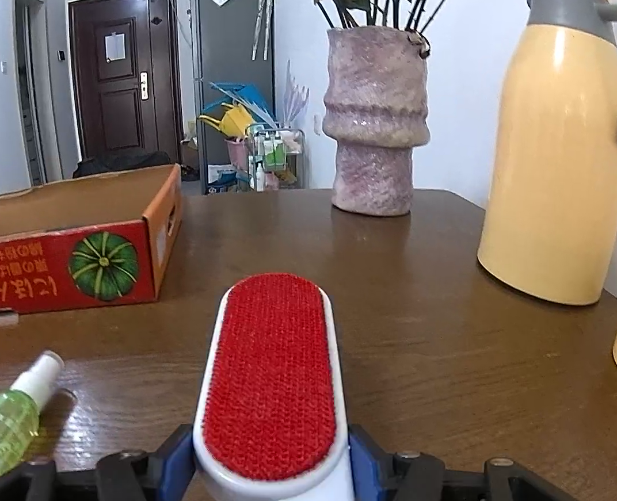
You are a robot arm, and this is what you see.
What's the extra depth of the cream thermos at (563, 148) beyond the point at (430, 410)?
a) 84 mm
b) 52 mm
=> a
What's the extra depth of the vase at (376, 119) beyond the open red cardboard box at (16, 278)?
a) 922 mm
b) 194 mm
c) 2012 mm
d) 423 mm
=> b
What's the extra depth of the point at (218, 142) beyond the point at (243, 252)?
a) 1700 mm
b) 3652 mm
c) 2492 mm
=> c
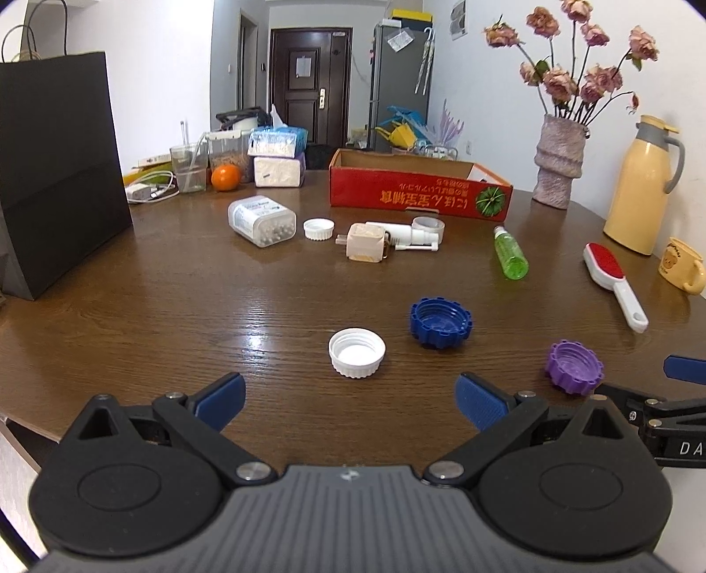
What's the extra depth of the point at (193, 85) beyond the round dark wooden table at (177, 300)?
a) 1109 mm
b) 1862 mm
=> b
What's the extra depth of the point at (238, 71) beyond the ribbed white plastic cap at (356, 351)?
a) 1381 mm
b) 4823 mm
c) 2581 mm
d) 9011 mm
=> c
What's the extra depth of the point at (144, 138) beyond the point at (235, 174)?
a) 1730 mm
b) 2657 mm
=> a
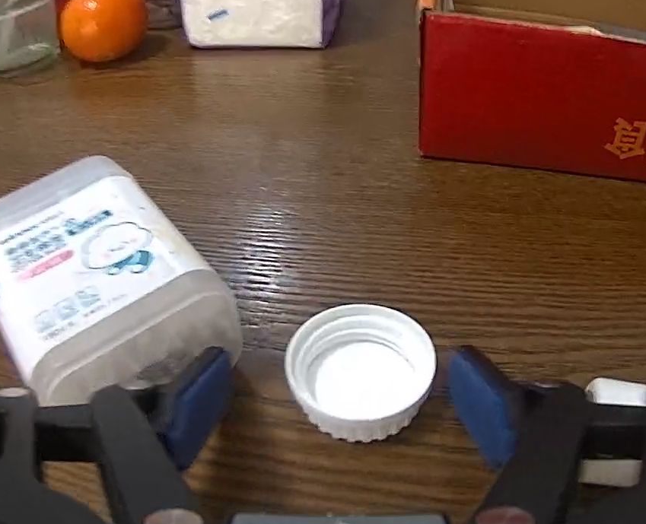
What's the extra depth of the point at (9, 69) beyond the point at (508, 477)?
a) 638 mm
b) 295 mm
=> b
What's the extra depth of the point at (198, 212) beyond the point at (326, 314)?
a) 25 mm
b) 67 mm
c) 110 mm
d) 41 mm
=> b
